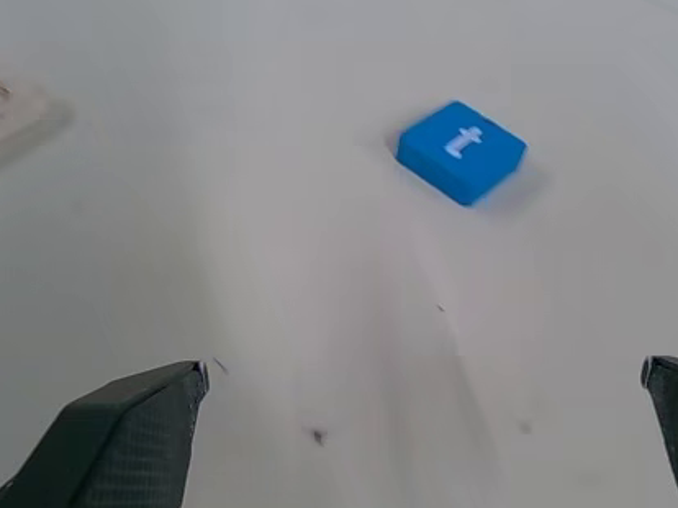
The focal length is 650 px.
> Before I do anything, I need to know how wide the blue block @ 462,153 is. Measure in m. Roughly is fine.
0.04 m
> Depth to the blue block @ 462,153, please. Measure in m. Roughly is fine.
0.22 m
